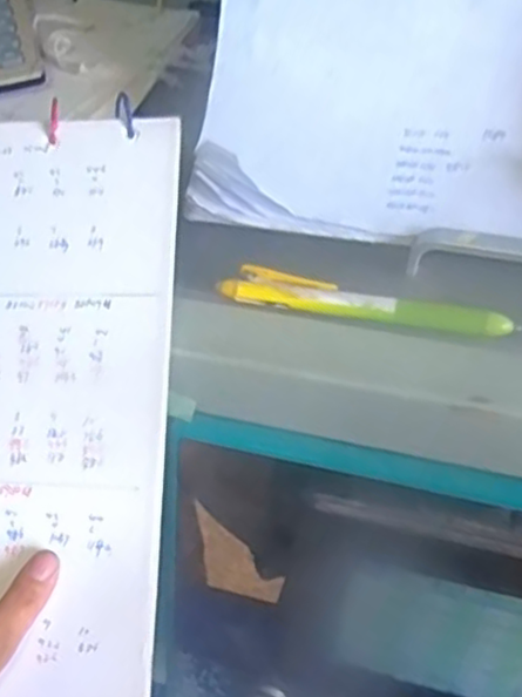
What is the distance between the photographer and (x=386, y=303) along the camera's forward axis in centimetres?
38.5

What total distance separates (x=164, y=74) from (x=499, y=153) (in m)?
0.225

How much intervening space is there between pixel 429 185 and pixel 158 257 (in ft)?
0.503

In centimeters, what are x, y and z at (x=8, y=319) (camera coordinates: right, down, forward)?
(-11.8, -1.3, 36.2)

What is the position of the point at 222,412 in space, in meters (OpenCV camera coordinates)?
(-0.019, 0.031, 0.379)

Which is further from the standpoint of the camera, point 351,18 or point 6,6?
point 6,6

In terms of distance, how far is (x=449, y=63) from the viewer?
0.446 metres

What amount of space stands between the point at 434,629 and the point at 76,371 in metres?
0.222

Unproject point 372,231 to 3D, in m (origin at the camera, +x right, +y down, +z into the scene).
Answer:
(0.055, -0.057, 0.420)

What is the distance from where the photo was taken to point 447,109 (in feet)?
1.467

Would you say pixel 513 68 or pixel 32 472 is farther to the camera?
pixel 513 68

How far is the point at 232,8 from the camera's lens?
17.99 inches

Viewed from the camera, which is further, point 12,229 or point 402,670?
point 402,670

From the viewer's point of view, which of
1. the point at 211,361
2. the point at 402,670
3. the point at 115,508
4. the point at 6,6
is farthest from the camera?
the point at 6,6

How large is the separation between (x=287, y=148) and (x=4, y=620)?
0.285m

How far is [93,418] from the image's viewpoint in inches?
13.54

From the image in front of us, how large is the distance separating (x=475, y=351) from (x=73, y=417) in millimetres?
185

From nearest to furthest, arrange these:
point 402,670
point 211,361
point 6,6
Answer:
point 211,361, point 402,670, point 6,6

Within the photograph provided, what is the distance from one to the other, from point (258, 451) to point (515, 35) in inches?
9.75

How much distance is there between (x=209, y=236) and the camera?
17.06 inches

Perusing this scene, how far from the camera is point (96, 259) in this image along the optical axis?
0.373m

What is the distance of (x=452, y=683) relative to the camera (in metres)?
0.413

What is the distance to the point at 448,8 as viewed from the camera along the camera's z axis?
44.2 centimetres
